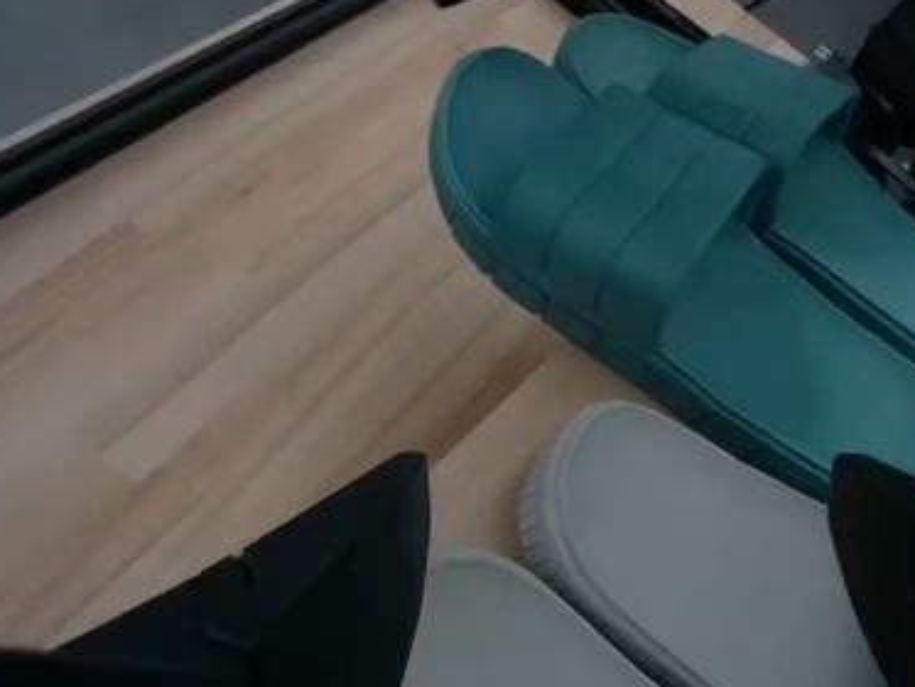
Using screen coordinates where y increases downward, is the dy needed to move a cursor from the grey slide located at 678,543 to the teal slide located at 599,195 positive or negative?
negative

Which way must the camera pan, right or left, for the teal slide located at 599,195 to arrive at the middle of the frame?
right

